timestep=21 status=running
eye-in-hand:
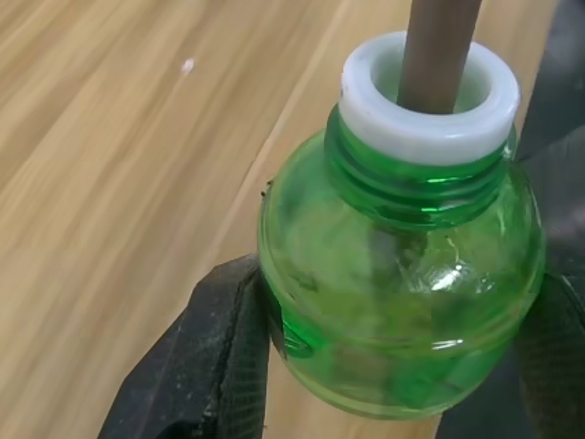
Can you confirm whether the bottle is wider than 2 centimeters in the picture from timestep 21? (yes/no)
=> Yes.
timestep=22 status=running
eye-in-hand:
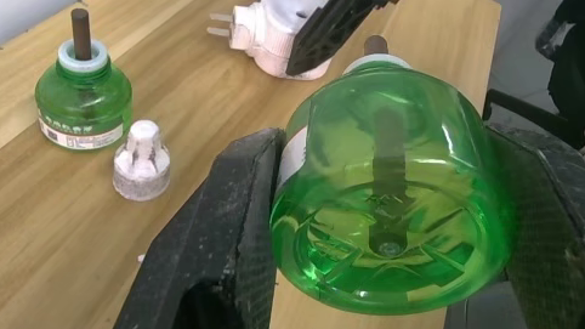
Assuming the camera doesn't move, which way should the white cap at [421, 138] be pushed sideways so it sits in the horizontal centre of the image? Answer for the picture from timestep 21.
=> left
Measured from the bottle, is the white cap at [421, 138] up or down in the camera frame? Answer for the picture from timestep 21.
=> up
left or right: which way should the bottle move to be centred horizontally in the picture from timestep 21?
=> left
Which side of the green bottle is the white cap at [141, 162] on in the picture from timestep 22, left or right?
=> left
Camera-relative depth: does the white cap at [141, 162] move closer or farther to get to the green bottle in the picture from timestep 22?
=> closer
